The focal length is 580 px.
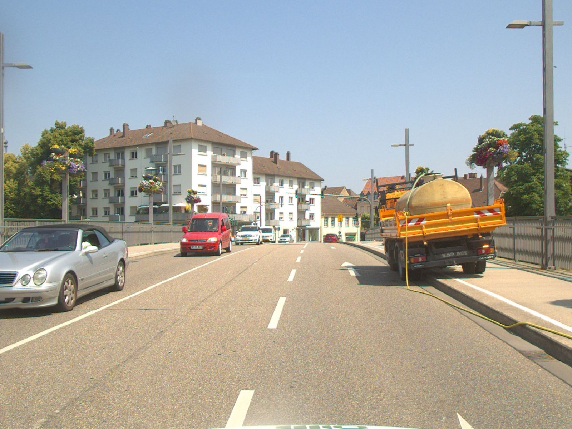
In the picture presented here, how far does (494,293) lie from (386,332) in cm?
353

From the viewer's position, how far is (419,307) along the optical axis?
9.66m

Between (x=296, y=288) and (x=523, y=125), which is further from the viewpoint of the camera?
(x=523, y=125)

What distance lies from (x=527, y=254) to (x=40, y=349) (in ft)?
44.7

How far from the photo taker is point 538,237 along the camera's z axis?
1545 cm

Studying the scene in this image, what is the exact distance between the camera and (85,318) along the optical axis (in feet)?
28.5

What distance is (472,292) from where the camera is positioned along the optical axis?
34.0ft

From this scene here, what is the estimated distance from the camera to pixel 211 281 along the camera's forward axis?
13.4 m

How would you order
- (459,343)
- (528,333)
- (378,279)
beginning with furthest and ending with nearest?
(378,279)
(528,333)
(459,343)

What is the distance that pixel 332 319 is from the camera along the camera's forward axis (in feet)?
27.7

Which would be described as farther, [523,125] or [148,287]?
[523,125]

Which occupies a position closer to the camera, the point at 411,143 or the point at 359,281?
the point at 359,281

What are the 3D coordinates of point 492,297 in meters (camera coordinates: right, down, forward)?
(3.49, 1.34, 9.73)

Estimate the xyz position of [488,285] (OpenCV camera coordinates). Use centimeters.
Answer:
(399, 133, 1134)

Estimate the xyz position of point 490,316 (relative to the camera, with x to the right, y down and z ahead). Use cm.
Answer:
(308, 147, 869)

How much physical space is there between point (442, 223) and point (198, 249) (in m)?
13.0

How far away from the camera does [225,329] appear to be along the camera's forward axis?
303 inches

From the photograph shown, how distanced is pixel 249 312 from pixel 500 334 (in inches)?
147

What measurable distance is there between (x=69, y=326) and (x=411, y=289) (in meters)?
6.96

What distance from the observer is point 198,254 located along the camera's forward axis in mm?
24152

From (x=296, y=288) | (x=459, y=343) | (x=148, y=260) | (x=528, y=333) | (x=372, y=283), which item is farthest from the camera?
(x=148, y=260)

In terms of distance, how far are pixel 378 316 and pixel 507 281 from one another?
4393 millimetres

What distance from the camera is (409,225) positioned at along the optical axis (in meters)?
12.7
